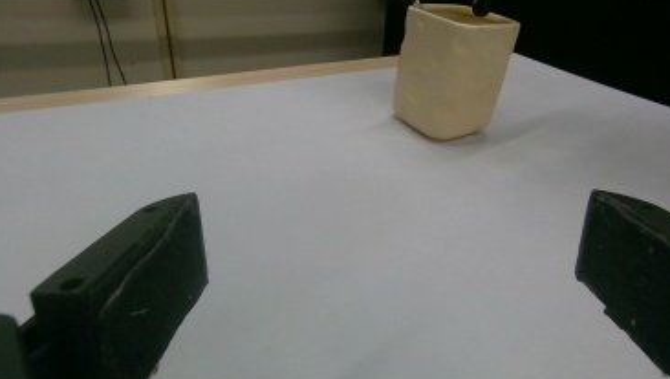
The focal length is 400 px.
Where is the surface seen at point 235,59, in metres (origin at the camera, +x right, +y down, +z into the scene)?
(-0.388, -0.508, 1.557)

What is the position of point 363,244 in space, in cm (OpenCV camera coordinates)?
(1.8, 3.5, 25.3)

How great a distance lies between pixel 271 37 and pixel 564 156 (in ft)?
4.695

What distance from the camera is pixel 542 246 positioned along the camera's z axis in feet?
0.864

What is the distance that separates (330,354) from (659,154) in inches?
16.34

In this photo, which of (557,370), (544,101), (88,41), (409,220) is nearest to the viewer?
(557,370)

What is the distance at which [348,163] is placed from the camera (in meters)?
0.331

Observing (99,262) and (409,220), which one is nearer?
(99,262)

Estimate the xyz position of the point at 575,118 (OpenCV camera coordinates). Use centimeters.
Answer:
(29.0, -8.6, 46.1)

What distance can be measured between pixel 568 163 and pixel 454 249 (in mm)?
189

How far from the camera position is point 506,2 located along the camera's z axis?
3.628 ft

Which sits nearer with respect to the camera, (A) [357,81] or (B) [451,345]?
(B) [451,345]

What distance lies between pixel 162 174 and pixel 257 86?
0.624 feet

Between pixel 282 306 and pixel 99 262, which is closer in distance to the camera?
pixel 99 262

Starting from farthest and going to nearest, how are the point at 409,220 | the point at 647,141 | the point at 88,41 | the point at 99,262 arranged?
the point at 88,41, the point at 647,141, the point at 409,220, the point at 99,262

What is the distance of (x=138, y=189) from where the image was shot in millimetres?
281

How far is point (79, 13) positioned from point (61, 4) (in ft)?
0.155

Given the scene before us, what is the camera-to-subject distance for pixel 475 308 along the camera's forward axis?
21.6 cm

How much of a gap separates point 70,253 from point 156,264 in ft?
0.649

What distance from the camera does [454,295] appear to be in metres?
0.223

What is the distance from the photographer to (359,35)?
181.5cm

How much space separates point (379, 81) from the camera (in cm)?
50.3

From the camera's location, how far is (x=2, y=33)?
1137 mm
